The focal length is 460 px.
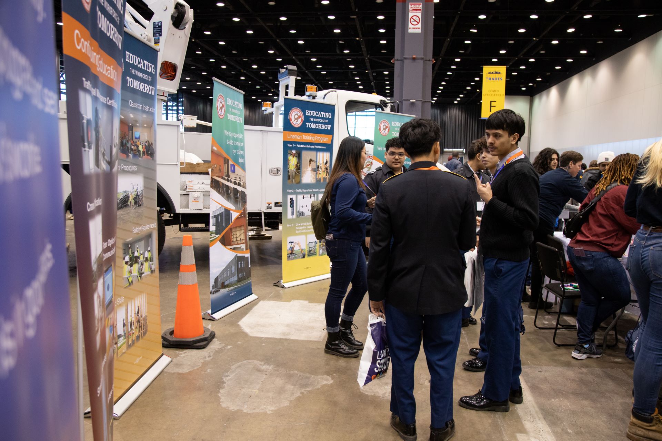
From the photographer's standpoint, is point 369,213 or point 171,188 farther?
point 171,188

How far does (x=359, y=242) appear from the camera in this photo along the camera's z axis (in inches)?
144

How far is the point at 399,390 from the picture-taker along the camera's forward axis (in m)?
2.50

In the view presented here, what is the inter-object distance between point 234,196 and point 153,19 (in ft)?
10.3

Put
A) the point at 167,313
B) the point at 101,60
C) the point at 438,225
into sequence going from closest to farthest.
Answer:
the point at 101,60, the point at 438,225, the point at 167,313

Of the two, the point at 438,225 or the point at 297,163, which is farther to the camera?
the point at 297,163

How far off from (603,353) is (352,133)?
4.92 m

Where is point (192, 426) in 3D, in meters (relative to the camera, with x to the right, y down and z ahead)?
(-0.82, 1.22, 2.73)

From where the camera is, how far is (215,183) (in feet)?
14.9

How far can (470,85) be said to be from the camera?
2319cm

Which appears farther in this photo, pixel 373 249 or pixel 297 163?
pixel 297 163

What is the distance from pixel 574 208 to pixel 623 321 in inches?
121

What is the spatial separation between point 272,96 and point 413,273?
28230mm

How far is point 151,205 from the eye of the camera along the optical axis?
10.6ft

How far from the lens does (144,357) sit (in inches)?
130

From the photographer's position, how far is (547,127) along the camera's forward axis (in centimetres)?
2027

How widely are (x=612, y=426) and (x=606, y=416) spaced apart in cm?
12

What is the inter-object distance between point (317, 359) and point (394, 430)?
45.5 inches

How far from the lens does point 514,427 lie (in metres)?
2.78

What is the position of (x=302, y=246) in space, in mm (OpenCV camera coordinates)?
(-384, 347, 6160)

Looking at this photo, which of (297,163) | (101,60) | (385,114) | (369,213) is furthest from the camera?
(385,114)

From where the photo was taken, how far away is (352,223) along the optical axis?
138 inches

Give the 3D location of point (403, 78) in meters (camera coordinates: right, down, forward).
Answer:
(1.21, -2.36, 7.68)
